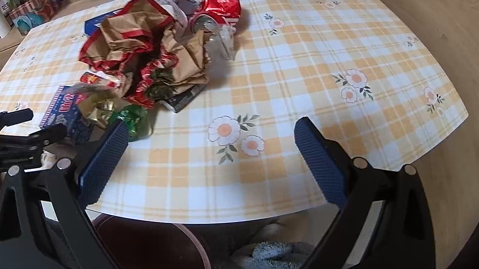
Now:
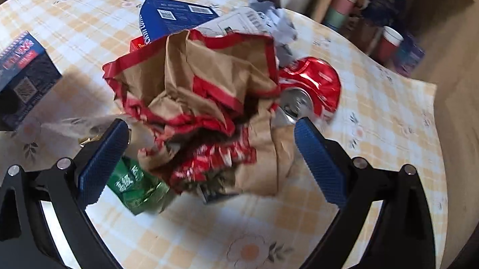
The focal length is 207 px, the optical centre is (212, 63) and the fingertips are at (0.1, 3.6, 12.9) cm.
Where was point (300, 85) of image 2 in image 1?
[201, 13]
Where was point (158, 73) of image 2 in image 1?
[104, 43]
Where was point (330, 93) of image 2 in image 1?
[229, 8]
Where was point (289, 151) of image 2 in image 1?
[197, 45]
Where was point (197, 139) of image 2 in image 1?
[140, 66]
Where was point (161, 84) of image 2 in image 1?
[107, 47]
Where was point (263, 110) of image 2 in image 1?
[166, 31]
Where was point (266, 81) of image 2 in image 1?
[159, 16]
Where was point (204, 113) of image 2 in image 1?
[134, 47]
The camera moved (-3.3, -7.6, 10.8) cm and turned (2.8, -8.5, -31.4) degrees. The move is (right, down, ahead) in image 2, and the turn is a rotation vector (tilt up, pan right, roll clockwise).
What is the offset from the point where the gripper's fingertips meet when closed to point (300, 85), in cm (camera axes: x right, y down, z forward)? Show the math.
In image 1: (201, 13)
Lens distortion: small
Without the rotation = (201, 13) rotated by (-2.8, 8.5, 31.4) degrees = (255, 32)
Parallax in y = 32 - 85 = -53 px
Pixels from centre = 32 - 63 = -31 px
Depth = (focal length * move down - pixels from centre * move ahead) / parallax = (207 * (-7.6) - (-31) * 10.8) / (-53) = (-1573.2 - (-334.8)) / (-53) = -1238.4 / (-53) = 23.4 cm
Right of the camera: about 10.7 cm
Down from the camera: about 2.7 cm
Offset = (right, down, depth) - fingertips = (10.7, 2.7, 23.4) - (0.1, 3.6, 12.9) = (10.6, -0.9, 10.5) cm
Between the fingers? no
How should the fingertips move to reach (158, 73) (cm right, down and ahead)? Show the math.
In image 1: (104, 43)
Lens distortion: too large to triangulate
Estimated depth: about 13.7 cm
Right of the camera = (x - centre x) * depth / focal length = (158 - 212) * 13.7 / 207 = -3.6 cm
Down from the camera = (y - centre y) * depth / focal length = (73 - 63) * 13.7 / 207 = 0.7 cm
Offset = (right, down, depth) - fingertips = (-3.6, 0.7, 13.7) - (0.1, 3.6, 12.9) = (-3.7, -2.9, 0.8) cm
Between the fingers? no
